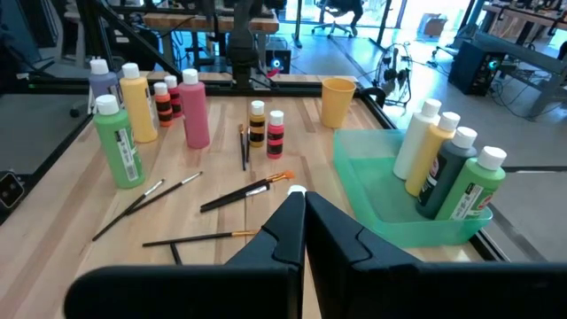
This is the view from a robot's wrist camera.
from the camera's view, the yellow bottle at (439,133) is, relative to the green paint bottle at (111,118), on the right.
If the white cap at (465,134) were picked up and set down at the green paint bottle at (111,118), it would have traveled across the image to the left.
